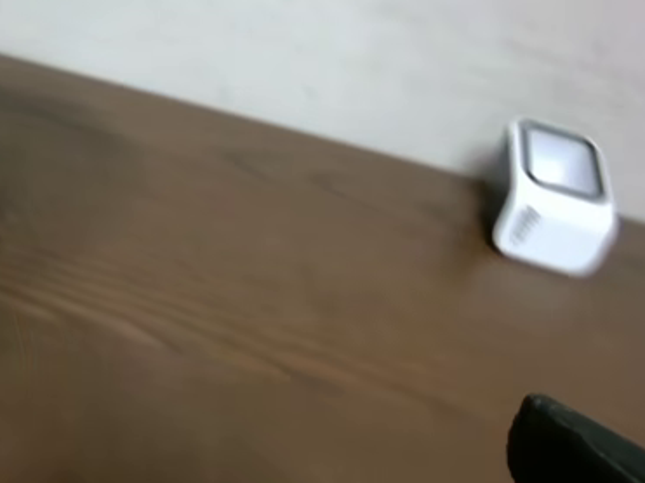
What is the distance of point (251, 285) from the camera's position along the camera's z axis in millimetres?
379

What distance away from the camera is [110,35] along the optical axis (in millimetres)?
557

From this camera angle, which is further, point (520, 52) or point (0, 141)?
point (520, 52)

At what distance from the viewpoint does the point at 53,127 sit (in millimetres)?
465

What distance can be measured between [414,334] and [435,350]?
0.64 inches

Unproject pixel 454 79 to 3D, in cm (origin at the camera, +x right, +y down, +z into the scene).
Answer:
(13.1, -16.5, 59.3)

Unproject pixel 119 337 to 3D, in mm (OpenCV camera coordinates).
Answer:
(-114, 54, 305)

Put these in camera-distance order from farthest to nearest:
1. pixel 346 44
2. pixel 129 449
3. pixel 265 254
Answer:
pixel 346 44 > pixel 265 254 > pixel 129 449

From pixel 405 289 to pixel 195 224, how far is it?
0.535 ft

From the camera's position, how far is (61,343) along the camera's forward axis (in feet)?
0.947

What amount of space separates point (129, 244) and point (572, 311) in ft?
1.136

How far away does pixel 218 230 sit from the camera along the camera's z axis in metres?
0.418

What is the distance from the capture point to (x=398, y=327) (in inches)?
15.47

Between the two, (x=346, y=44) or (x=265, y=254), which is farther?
(x=346, y=44)

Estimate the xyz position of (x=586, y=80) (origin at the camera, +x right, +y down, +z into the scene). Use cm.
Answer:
(25.9, -16.0, 59.8)

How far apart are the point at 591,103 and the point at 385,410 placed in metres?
0.437

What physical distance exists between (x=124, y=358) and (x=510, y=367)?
25.1 centimetres

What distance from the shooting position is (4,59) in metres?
0.547

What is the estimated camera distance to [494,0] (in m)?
0.553

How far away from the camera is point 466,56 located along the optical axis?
58.1 centimetres

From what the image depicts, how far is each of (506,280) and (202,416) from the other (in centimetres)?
29.6

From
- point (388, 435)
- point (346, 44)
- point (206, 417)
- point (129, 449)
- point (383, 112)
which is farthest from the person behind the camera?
point (383, 112)

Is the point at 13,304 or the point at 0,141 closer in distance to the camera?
the point at 13,304
